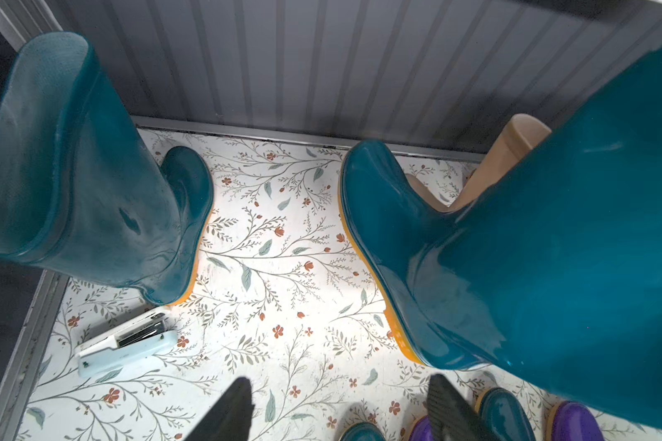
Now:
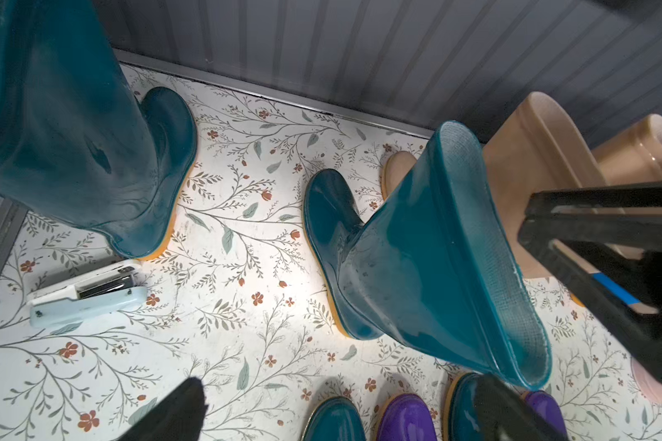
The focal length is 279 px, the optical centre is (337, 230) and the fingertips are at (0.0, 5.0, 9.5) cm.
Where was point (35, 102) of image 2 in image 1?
[82, 194]
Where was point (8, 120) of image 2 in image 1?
[64, 214]
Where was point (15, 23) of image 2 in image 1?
[65, 135]
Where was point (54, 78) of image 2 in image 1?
[94, 170]
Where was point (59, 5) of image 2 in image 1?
[96, 110]
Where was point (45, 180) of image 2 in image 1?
[91, 255]
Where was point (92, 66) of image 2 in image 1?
[121, 144]
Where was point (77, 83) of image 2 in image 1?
[112, 167]
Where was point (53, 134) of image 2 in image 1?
[95, 215]
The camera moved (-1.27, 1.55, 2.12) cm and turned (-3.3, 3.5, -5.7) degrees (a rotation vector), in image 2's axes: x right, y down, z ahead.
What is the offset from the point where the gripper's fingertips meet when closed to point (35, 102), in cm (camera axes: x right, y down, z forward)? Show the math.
Match in image 1: (82, 194)
Lens distortion: small, but non-square pixels can throw off triangulation
Depth by eye ≈ 15.3 cm
Right of the camera ≈ -16.6 cm
Down from the camera ≈ -6.6 cm
Offset = (right, down, depth) - fingertips = (-16.6, -6.6, 15.3) - (0.0, 5.0, 9.5) = (-16.6, -11.6, 5.8) cm
Would closing now pinch that exact spot? no
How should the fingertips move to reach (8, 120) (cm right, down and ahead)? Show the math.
Match in image 1: (64, 214)
Lens distortion: small, but non-square pixels can throw off triangulation
Depth by eye ≈ 13.8 cm
Right of the camera ≈ -16.3 cm
Down from the camera ≈ -5.1 cm
Offset = (right, down, depth) - fingertips = (-16.3, -5.1, 13.8) - (0.0, 5.0, 9.5) = (-16.3, -10.1, 4.3) cm
Would closing now pinch that exact spot? no
